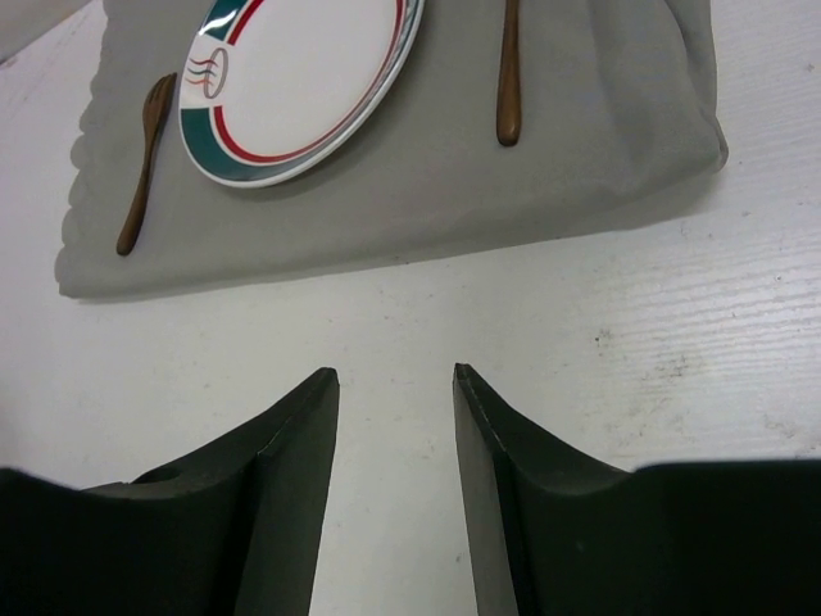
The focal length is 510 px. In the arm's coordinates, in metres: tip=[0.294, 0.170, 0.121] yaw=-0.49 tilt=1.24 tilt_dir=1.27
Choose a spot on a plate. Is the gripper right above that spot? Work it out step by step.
Plate: at (302, 84)
Spot straight below the gripper: (507, 411)
Gap right in the image ≈ -0.111 m
Gap up in the image ≈ 0.213 m
Image right, in the arm's axes = (cos(yaw), sin(yaw)) = (cos(-0.49), sin(-0.49)) = (0.882, -0.471)
Image up, in the arm's axes = (-sin(yaw), cos(yaw)) = (0.471, 0.882)
Move = gap right × image right + gap up × image up = -0.111 × (0.882, -0.471) + 0.213 × (0.471, 0.882) = (0.002, 0.240) m
New position = tip + move = (0.294, 0.170) + (0.002, 0.240) = (0.296, 0.410) m
Length of the move = √(0.002² + 0.240²) = 0.240 m
Lined up (within 0.02 m)? 0.240 ≥ 0.02, so no
